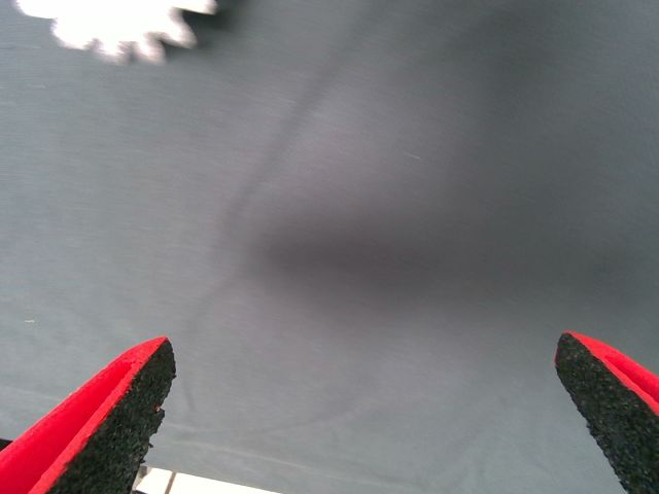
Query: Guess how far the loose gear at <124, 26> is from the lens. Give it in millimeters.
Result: Roughly 97 millimetres from the viewpoint.
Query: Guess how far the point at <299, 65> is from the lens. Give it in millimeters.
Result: Roughly 101 millimetres from the viewpoint.
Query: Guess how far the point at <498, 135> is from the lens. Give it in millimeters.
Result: Roughly 109 millimetres from the viewpoint.
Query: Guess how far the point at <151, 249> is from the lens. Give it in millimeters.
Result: Roughly 140 millimetres from the viewpoint.
